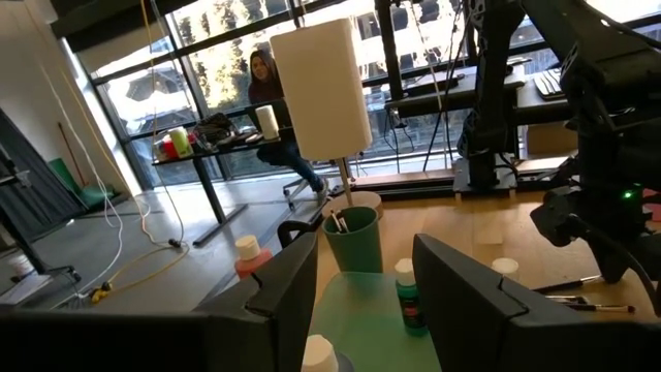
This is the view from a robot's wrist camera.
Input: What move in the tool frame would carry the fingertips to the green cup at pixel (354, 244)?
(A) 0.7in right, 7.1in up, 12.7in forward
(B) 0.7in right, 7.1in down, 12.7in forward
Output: B
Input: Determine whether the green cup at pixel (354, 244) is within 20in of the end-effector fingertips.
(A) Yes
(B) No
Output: A
